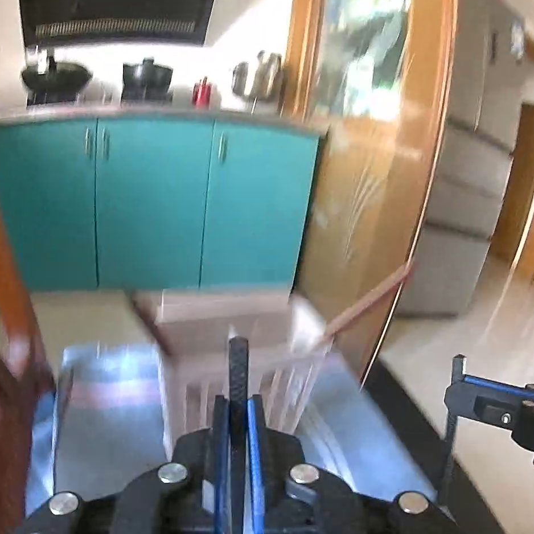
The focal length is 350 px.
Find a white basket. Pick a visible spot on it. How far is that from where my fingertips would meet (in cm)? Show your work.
Where the fingertips would meet: at (234, 411), depth ≈ 13.1 cm
White basket: at (194, 325), depth ≈ 30.0 cm
Ahead = object depth - fingertip depth = 30.0 - 13.1 = 16.9 cm
Right of the fingertips ≈ -3.4 cm
Down from the fingertips ≈ -3.0 cm
Total distance = √(ahead² + right² + down²) = √(16.9² + (-3.4)² + (-3.0)²) = 17.5 cm
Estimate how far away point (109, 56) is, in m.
1.214
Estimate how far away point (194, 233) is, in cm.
132.5
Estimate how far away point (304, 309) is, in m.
0.318
